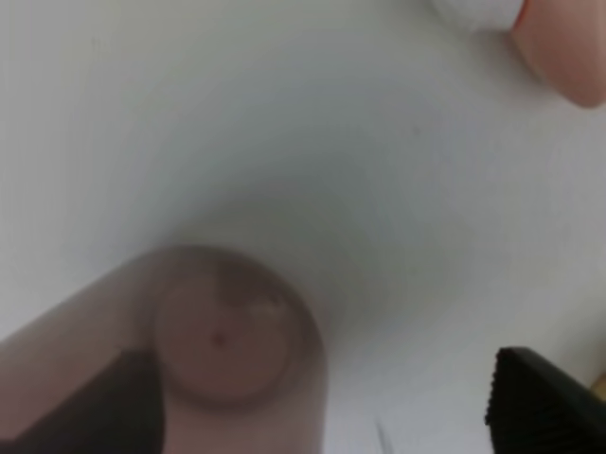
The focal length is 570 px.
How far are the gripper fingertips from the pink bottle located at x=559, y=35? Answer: 8.5 cm
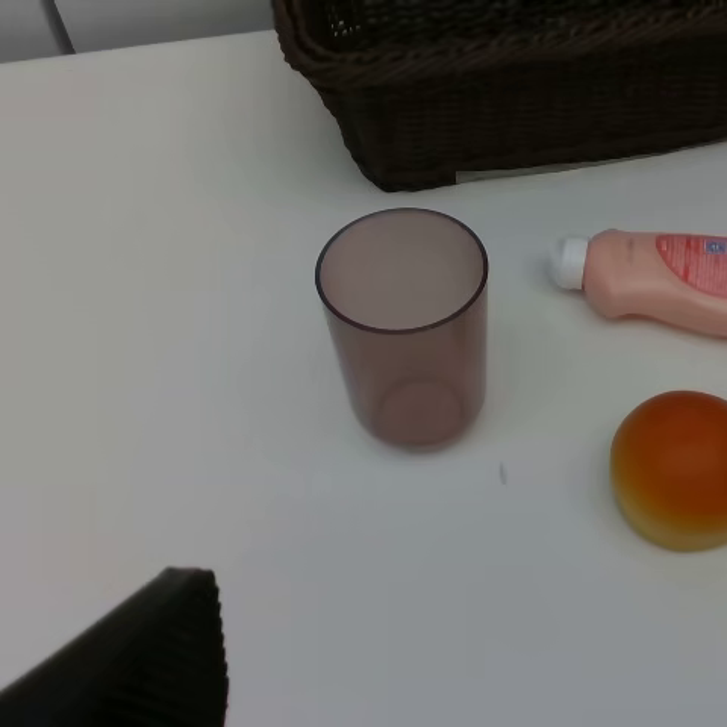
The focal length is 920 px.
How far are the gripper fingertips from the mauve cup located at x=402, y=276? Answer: 27.9 cm
